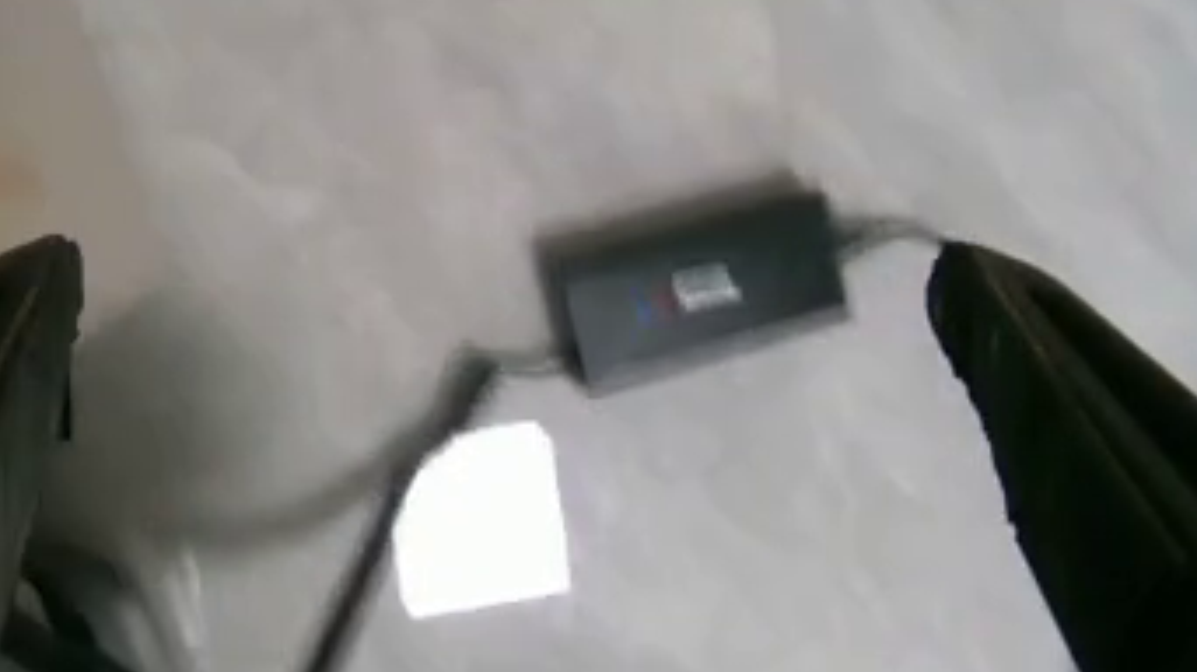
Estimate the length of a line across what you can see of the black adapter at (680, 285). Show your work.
Real size: about 20.3 cm
Edges: (556, 321), (839, 241)
Size in pixels = sqrt((839 - 556)^2 + (321 - 241)^2) = 294 px
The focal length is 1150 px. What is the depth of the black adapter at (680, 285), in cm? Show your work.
Depth = focal length * real size / size in pixels = 1150 * 20.3 / 294 = 79.4 cm
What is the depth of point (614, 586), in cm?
82.7
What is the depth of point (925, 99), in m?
0.834
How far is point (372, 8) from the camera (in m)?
0.784
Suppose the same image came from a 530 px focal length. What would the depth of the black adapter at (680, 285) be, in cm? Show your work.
Depth = focal length * real size / size in pixels = 530 * 20.3 / 294 = 36.6 cm
